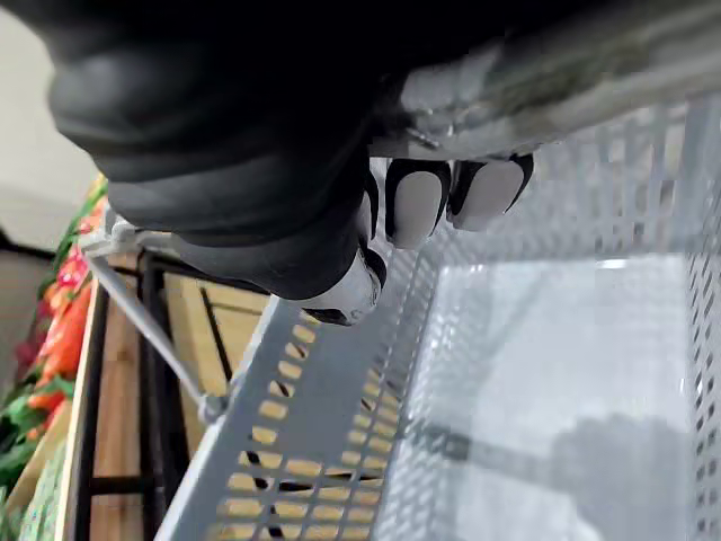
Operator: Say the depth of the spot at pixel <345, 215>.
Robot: 0.068 m
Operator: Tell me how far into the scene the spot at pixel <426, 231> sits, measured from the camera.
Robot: 0.102 m
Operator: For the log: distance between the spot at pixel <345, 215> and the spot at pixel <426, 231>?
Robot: 0.041 m
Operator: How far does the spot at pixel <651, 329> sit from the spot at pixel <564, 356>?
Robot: 0.063 m
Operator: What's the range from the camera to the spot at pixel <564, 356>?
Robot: 0.281 m
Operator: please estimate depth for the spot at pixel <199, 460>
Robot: 0.164 m
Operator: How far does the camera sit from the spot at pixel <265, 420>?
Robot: 0.184 m
